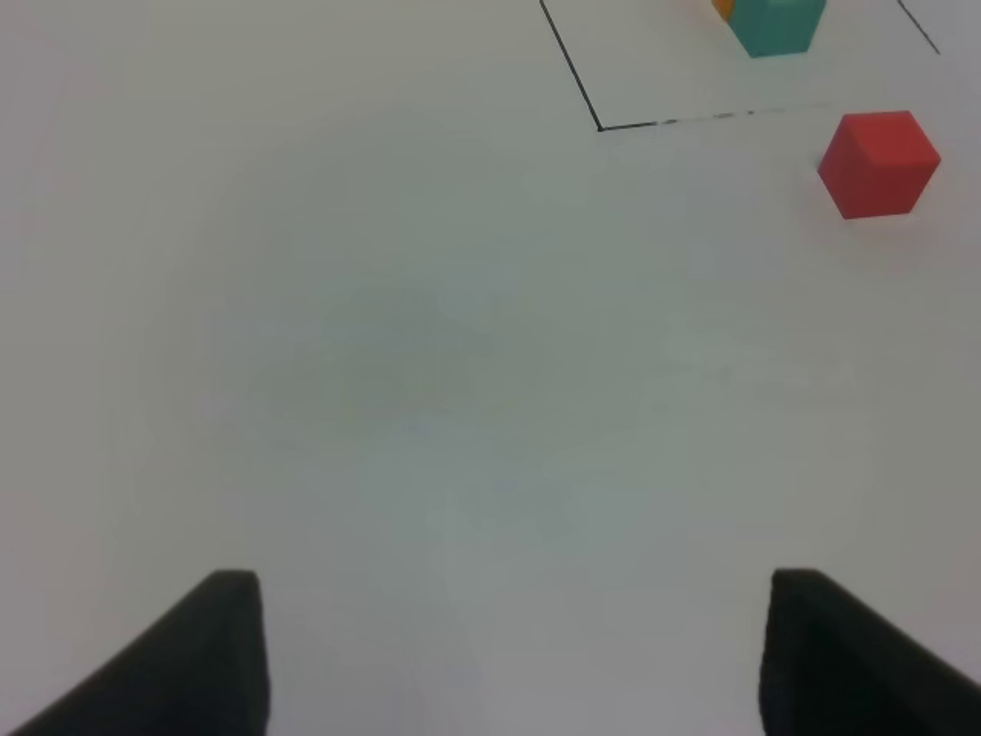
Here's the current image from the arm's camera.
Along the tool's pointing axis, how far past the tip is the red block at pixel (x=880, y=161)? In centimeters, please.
roughly 36.9 cm
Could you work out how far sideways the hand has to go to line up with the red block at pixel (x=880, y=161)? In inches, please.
right: 7.5 in
